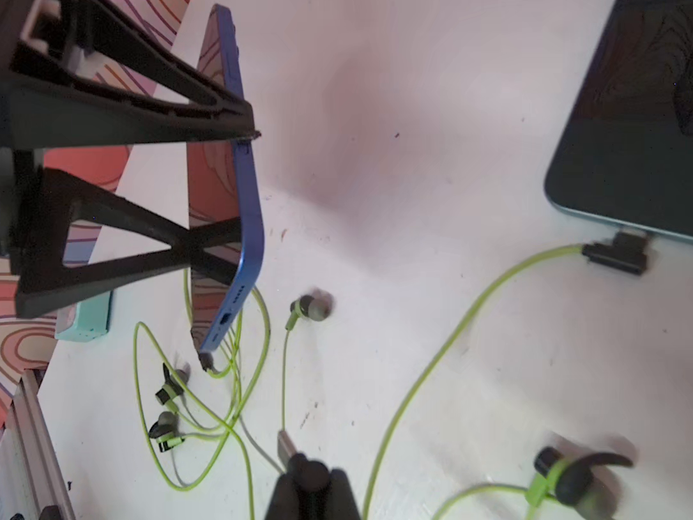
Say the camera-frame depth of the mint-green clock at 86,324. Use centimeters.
39.9
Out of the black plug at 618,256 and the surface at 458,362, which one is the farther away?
surface at 458,362
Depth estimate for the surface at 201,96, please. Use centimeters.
15.5
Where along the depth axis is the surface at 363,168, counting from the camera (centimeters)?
25.8
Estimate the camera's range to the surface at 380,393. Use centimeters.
21.6
